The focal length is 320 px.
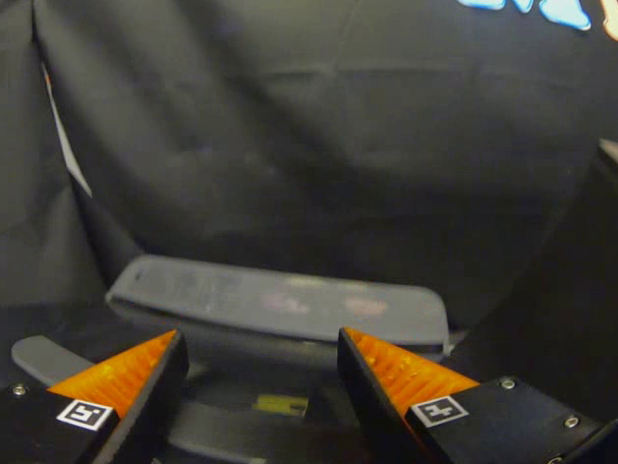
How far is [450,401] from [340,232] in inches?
23.64

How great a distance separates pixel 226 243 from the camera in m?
0.69

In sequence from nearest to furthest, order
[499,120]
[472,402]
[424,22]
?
[472,402] < [424,22] < [499,120]

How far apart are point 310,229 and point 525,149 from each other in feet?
1.75

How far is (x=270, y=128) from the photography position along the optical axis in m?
0.59

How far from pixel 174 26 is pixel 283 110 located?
11.29 inches

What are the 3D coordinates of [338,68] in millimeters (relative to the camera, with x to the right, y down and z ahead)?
(64, -345, 526)

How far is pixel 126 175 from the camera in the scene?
590mm

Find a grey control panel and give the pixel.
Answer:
(278, 299)

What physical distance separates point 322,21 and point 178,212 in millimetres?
541

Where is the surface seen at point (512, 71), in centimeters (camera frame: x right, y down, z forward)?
(45.0, -36.7, 49.9)

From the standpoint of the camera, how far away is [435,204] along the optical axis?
2.100ft

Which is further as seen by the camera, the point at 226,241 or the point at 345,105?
the point at 226,241

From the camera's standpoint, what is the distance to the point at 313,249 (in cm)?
69.5

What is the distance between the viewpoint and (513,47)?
1.522ft

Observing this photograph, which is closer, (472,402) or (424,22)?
(472,402)

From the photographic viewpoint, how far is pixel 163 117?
54.2 centimetres

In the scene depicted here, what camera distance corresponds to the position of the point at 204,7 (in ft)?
1.38
